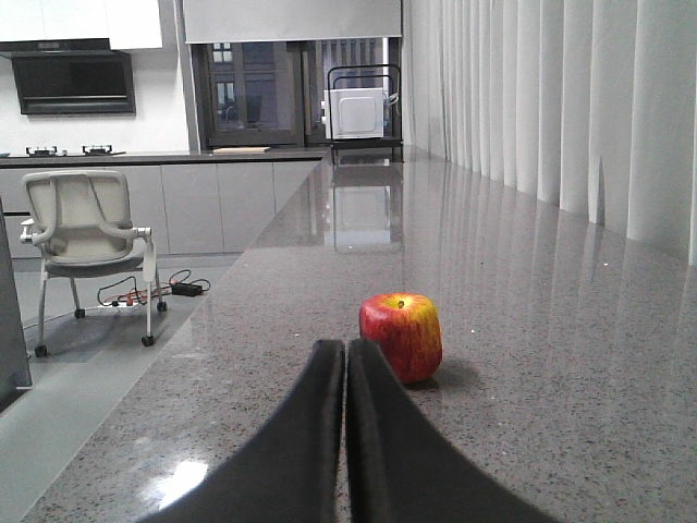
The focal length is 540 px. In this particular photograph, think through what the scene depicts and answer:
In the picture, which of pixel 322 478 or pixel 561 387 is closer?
pixel 322 478

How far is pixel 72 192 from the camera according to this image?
247.2 centimetres

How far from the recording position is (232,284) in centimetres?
74.0

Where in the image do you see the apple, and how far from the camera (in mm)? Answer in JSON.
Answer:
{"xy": [402, 335], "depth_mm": 417}

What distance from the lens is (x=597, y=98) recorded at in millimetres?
999

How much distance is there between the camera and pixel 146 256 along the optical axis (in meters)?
2.705

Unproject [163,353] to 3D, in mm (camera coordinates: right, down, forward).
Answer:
(-178, 105, 523)

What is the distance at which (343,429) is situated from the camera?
0.348 feet

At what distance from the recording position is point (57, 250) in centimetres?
258.4

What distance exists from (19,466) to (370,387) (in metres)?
2.096

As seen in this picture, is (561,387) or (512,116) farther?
(512,116)

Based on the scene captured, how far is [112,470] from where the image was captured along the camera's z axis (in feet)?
1.133

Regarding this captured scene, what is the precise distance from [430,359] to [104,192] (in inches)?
95.10

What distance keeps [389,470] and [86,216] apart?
2728 millimetres

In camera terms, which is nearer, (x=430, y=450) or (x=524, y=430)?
(x=430, y=450)

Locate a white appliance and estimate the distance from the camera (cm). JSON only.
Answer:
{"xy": [354, 111], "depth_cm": 287.2}

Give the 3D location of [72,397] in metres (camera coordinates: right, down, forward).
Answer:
(-1.120, 0.618, 2.209)

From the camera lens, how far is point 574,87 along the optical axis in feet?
3.593

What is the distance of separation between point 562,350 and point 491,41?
1436mm
